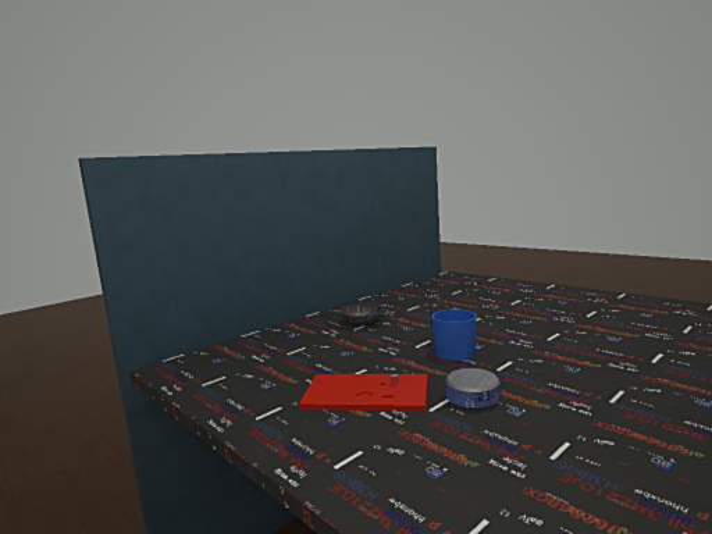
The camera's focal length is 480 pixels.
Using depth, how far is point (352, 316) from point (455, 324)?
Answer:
about 30.9cm
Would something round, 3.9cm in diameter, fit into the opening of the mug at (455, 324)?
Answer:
yep
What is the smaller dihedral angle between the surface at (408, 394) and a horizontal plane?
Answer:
about 0 deg
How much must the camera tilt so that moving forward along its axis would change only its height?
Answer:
about 79 deg
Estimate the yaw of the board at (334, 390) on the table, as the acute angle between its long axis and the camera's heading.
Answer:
about 80 deg
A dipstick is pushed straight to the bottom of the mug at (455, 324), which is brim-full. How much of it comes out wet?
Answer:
about 7.7cm
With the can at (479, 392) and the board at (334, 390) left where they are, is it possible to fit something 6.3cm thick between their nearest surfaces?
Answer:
nope
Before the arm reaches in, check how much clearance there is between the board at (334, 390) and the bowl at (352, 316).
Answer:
about 27.4cm
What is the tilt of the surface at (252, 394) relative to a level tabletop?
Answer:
about 0 deg
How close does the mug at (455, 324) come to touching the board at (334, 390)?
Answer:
about 9.4cm
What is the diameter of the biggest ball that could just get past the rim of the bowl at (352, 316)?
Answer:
about 10.2cm
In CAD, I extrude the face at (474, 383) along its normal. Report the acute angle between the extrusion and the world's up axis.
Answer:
about 2 deg
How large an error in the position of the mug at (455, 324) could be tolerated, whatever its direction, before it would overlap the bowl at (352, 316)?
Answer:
about 17.0cm
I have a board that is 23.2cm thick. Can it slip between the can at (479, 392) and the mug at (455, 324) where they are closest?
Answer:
nope
